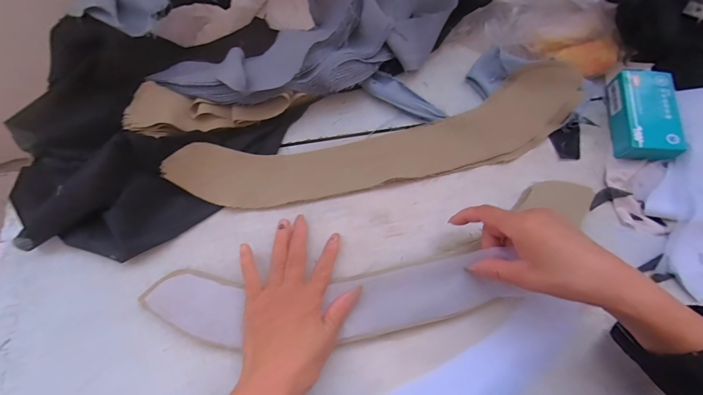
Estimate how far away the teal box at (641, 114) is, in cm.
37.2
